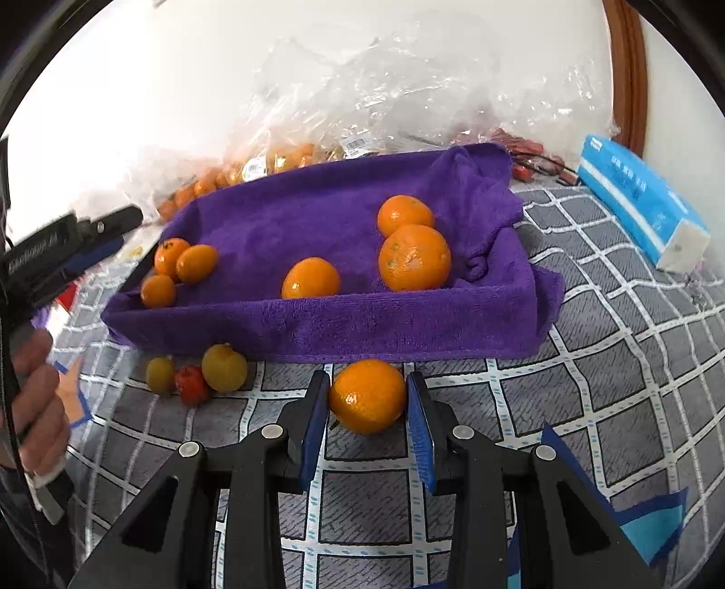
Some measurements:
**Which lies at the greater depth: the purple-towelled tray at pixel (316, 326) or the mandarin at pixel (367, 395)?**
The purple-towelled tray is deeper.

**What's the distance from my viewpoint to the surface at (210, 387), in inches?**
The depth is 5.5 inches.

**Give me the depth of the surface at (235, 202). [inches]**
The camera is 11.5 inches from the surface at (235, 202).

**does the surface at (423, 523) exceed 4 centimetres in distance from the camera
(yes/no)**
yes

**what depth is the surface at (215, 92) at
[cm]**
The surface at (215, 92) sits about 33.0 centimetres away.

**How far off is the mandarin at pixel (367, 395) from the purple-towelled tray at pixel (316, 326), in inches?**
1.8 inches or so.

